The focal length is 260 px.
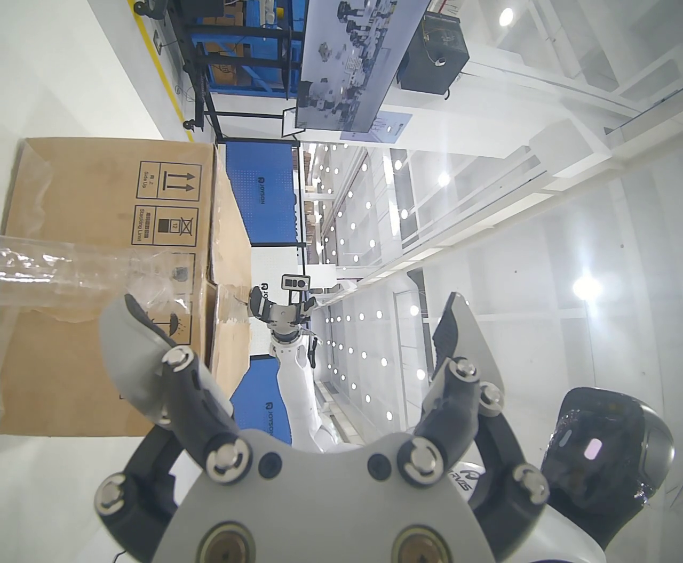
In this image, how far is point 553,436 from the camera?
458mm

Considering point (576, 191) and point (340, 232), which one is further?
point (340, 232)

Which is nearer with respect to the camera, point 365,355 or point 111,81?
point 111,81

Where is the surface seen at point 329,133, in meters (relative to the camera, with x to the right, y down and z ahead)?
(0.036, -1.851, 3.058)

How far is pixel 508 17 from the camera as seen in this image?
320.5cm

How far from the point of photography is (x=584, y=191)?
360.8cm

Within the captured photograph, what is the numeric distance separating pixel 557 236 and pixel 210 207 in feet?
17.603

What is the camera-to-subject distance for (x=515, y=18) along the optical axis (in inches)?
124.92

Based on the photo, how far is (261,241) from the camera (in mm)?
3172

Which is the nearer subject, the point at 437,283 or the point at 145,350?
the point at 145,350

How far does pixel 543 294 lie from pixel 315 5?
473.7 cm

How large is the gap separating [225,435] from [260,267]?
319.9 cm

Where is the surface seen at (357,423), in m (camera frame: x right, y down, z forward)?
(0.841, 3.707, 6.815)

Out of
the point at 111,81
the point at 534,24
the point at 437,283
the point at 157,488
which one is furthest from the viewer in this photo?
the point at 437,283

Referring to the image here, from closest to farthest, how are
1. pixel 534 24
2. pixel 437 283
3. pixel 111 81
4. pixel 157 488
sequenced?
1. pixel 157 488
2. pixel 111 81
3. pixel 534 24
4. pixel 437 283

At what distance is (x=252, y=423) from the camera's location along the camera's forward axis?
110.63 inches

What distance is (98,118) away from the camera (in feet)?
0.924

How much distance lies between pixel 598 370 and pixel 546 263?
169.8cm

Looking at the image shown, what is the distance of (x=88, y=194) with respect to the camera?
0.187 metres

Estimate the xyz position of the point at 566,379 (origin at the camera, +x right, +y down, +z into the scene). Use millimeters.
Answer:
(3514, 1374, 3525)

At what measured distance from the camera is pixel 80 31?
9.07 inches

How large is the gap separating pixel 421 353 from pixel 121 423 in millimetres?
6175

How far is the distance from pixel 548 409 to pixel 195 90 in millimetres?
5867
